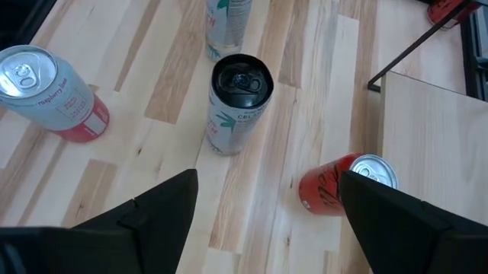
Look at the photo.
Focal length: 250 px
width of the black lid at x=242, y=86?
52 mm.
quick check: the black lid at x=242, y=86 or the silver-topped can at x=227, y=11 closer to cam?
The black lid.
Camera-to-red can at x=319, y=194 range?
285 mm.
